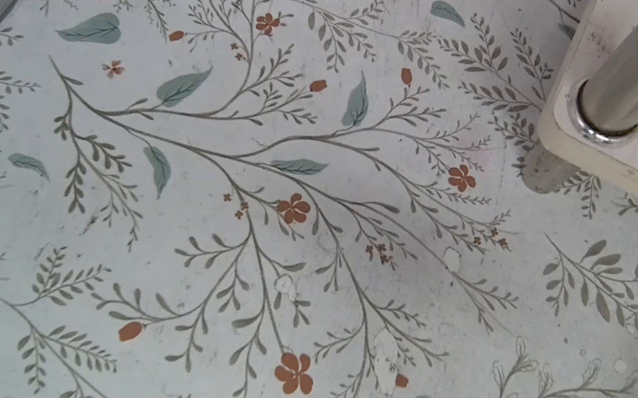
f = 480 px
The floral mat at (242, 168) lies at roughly 0.253 metres from the camera.
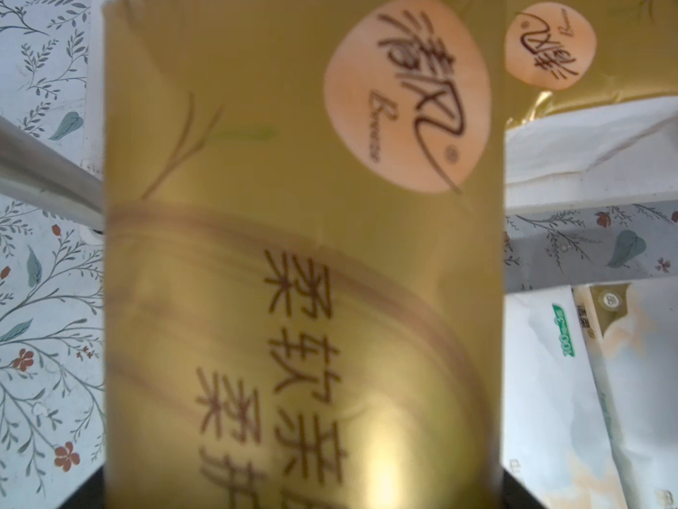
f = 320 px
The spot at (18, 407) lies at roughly 0.217 metres from the camera.
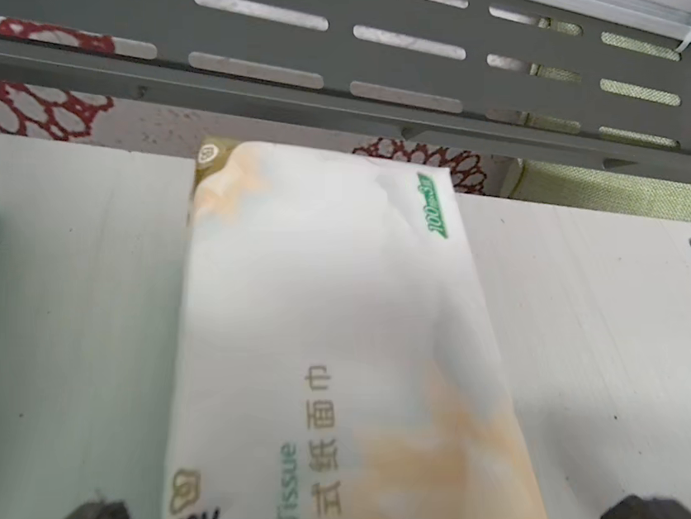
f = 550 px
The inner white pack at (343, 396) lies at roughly 0.127 metres from the camera.
